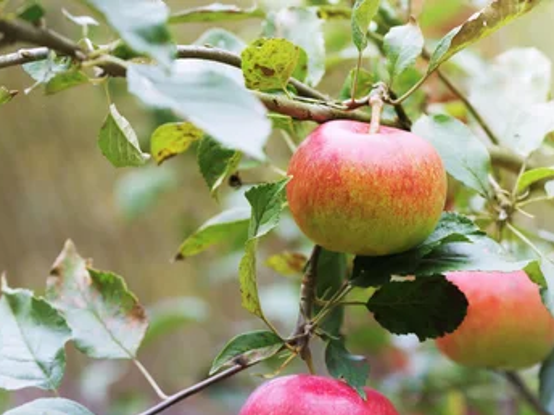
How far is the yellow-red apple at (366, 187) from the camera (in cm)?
157.4
